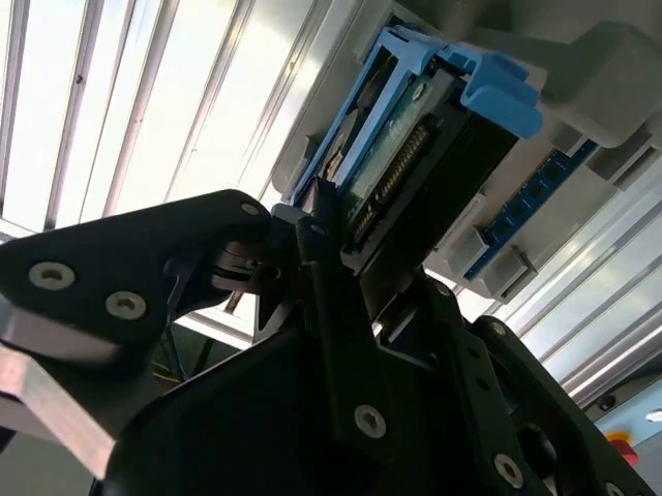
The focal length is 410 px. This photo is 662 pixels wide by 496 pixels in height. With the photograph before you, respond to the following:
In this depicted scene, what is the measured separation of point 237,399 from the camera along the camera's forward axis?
0.066m

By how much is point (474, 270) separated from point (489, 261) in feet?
0.042

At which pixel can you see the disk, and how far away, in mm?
[414, 164], 108 mm

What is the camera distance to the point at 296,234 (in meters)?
0.116

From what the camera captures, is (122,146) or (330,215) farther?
(122,146)

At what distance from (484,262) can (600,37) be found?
18.6 cm

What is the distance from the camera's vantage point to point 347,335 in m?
0.080

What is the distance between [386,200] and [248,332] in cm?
29.7

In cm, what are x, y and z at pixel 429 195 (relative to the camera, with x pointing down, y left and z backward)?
(-1.3, -2.6, -10.7)

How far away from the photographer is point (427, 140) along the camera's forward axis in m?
0.105

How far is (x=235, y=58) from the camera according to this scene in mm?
259

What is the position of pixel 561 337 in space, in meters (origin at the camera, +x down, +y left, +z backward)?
(0.083, -0.212, -0.371)

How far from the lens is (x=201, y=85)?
26.9cm

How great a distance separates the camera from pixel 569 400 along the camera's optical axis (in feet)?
0.322

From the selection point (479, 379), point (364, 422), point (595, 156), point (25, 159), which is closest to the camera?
point (364, 422)

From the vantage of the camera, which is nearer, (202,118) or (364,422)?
(364,422)

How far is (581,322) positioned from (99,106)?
1.391 feet

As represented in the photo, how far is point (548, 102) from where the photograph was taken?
13.7 centimetres
